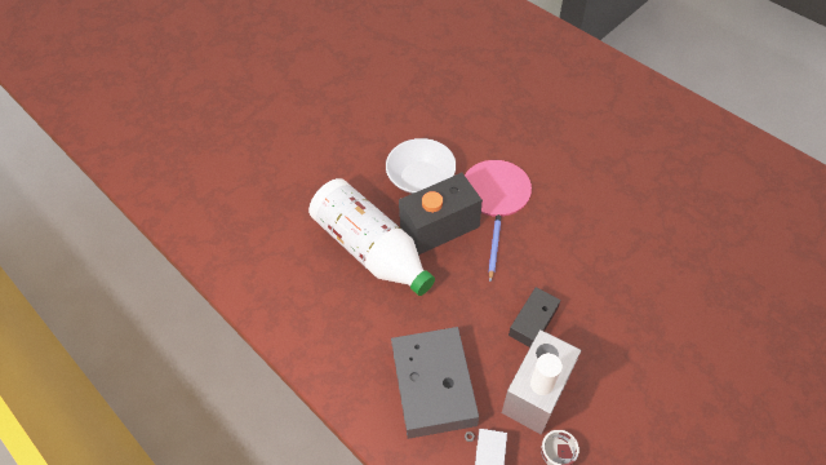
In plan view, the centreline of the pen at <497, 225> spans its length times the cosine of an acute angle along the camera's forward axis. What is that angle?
12°
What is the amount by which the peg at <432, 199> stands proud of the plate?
0.9cm
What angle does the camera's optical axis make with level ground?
56°
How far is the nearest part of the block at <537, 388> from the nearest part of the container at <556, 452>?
0.6cm
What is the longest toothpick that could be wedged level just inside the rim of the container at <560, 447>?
3.4cm
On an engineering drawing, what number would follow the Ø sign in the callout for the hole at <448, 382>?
1.3cm
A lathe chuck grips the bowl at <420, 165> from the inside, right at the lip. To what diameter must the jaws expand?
9.3cm
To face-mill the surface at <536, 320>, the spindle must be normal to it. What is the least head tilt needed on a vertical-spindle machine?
0°
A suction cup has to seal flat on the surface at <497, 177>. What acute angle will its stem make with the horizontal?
90°
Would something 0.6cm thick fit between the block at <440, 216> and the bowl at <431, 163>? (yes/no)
yes
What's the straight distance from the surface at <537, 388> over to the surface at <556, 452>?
9.7cm
